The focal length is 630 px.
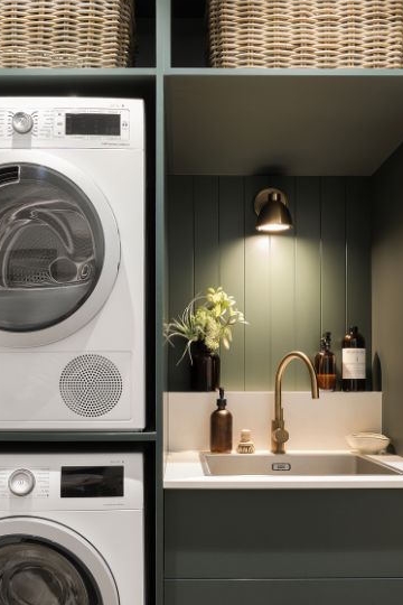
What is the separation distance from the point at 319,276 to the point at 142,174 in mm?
1014

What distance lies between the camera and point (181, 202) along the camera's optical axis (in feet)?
8.19

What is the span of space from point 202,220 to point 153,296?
2.20 feet

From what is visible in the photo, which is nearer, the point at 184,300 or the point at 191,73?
the point at 191,73

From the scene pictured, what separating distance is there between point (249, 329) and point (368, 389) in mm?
518

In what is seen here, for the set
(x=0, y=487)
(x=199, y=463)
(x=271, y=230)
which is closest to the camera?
(x=0, y=487)

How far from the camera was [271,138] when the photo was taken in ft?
7.11

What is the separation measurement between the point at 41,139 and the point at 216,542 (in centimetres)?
117

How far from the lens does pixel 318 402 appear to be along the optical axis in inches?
93.5

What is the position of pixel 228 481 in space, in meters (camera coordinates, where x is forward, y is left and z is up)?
(1.62, -0.07, -0.47)

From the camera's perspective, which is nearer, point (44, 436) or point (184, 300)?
point (44, 436)

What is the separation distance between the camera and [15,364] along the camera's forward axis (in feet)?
5.39

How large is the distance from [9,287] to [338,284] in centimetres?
133

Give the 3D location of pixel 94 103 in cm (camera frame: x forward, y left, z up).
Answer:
(172, 28, 52)

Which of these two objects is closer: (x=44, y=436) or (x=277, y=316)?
(x=44, y=436)

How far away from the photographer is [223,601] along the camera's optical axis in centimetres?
161

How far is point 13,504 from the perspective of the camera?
1.59 m

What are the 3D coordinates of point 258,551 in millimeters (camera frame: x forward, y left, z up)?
(1628, -153, -670)

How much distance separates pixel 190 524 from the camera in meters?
1.63

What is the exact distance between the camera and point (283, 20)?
1.81 m

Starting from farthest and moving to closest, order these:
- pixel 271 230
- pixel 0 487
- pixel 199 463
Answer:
pixel 271 230 > pixel 199 463 > pixel 0 487

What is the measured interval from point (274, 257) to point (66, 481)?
126 cm

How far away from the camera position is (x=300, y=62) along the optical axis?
1.80 metres
